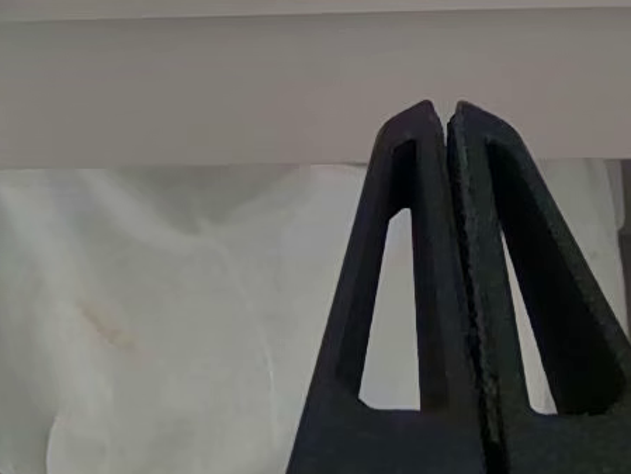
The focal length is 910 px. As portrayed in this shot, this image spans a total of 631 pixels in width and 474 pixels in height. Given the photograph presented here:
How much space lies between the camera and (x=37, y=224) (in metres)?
0.625

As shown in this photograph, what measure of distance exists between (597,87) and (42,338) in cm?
46.0

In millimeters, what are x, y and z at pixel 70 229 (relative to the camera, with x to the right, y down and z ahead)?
(-167, -6, 627)

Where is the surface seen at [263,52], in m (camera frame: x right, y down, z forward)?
(-0.023, -0.081, 0.392)

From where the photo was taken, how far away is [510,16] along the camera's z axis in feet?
1.218

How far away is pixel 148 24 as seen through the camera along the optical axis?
1.262ft

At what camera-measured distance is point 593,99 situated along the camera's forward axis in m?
0.400

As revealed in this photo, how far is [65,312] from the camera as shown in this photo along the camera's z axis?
66.9 centimetres

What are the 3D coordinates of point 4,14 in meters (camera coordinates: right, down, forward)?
(-0.132, -0.095, 0.384)

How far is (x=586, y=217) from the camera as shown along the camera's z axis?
61.4 cm

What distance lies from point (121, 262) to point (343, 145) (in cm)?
26.5

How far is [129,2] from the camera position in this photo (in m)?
0.376

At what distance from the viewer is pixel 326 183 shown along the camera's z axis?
58.0cm

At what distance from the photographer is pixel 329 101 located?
0.410 metres

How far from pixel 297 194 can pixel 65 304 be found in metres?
0.199
